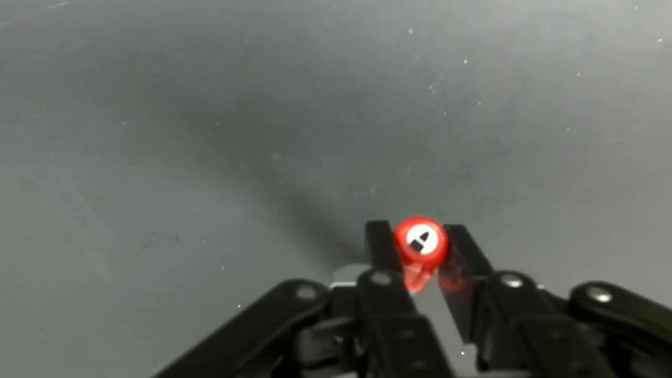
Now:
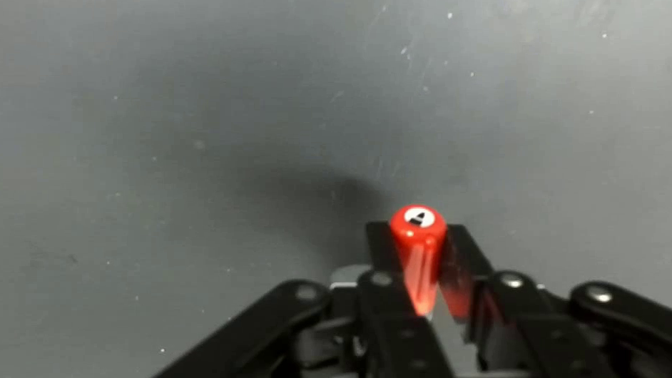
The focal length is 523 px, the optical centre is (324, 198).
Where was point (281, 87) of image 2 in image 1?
[339, 114]
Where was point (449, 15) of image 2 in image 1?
[465, 61]
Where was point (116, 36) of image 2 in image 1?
[221, 79]
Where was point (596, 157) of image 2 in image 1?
[570, 162]
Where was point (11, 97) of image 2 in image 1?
[142, 123]
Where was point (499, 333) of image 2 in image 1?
on the gripper
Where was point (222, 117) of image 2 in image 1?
[294, 136]
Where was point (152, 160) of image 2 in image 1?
[241, 167]
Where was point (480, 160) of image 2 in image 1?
[483, 165]
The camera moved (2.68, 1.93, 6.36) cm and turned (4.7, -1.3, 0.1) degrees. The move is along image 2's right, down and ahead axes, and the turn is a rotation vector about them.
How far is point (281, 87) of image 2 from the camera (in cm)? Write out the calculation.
Same point in image 1: (339, 114)
Lens distortion: small
With the camera's turn undone = (339, 114) rotated by (-4.7, 1.3, -0.1) degrees = (351, 157)
Shift in x = 351 − 281 = 70 px
Pixels from centre = 351 − 324 = 27 px
Depth = (focal length × move right − pixels from centre × move ahead) / shift = (523 × 2.68 − 27 × 6.36) / 70 = (1401.64 − 171.72) / 70 = 1229.92 / 70 = 17.6 cm
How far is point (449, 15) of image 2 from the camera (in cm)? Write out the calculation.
Same point in image 1: (465, 61)
Lens distortion: small
With the camera's turn undone = (465, 61) rotated by (-4.7, 1.3, -0.1) degrees = (475, 105)
Shift in y = 105 − 15 = 90 px
Pixels from centre = 105 − 198 = -93 px
Depth = (focal length × move down − pixels from centre × move ahead) / shift = (523 × 1.93 − (-93) × 6.36) / 90 = (1009.39 − (-591.48)) / 90 = 1600.87 / 90 = 17.8 cm
